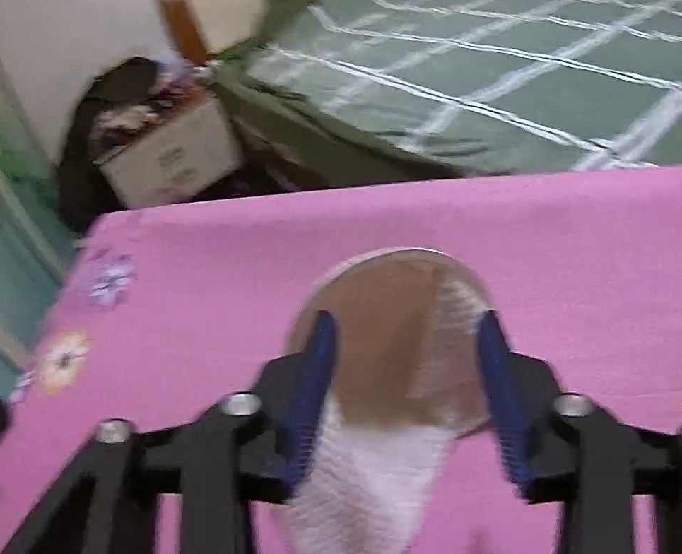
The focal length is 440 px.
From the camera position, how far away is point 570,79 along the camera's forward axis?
2.294ft

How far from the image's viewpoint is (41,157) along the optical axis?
1.714 meters

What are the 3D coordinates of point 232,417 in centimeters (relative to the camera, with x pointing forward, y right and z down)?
(7.9, -2.1, 2.7)

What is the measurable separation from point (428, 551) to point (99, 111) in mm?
1934

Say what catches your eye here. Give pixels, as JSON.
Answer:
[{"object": "paper cup", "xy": [389, 313]}, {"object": "white tissue", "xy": [367, 504]}]

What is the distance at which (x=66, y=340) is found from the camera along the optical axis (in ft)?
1.133

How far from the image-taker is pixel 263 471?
2.76 inches

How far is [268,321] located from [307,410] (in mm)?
194

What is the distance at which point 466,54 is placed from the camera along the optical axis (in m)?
0.954

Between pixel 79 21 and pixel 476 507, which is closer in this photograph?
pixel 476 507

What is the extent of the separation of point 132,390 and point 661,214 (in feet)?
1.191

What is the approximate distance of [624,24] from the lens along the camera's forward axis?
2.715ft

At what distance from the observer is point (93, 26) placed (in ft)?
5.271

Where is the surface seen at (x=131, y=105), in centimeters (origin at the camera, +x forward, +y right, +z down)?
(159.6, -91.8, -68.3)

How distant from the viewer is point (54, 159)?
5.992 feet

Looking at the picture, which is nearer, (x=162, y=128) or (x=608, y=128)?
(x=608, y=128)

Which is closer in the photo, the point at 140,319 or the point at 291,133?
the point at 140,319

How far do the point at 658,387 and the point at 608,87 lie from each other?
2.317 ft
